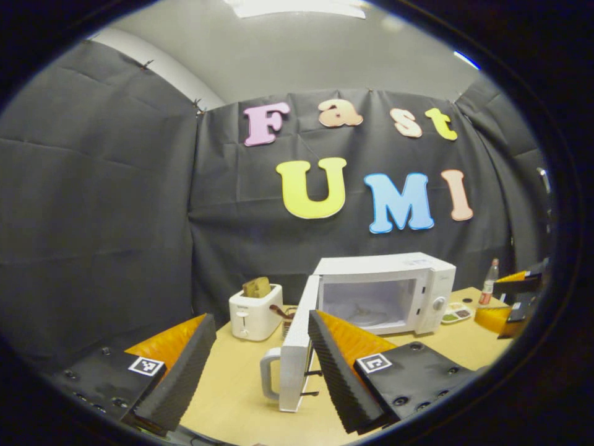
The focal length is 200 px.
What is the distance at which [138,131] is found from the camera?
1.984ft

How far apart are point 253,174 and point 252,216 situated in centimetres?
25.8

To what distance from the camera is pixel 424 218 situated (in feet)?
2.86

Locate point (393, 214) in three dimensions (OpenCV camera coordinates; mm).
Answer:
(483, -51, 898)

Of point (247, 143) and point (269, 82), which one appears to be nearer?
point (247, 143)

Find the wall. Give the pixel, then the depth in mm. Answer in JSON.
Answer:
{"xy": [99, 204], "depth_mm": 431}

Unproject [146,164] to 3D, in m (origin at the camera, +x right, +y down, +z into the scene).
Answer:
(-0.666, -0.316, 0.673)

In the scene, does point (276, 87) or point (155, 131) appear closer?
point (155, 131)

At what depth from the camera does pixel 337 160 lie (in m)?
0.96

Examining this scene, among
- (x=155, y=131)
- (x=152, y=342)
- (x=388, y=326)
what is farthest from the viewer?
(x=155, y=131)

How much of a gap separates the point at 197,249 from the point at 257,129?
0.89m

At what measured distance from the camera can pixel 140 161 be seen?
63.8 centimetres

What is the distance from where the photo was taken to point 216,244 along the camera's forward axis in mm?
946

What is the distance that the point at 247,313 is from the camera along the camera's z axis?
1.770 ft

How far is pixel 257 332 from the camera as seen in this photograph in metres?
0.54

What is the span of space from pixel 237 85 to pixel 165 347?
10.626 feet

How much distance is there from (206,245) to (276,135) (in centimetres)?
81.3

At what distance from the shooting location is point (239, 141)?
3.477 ft
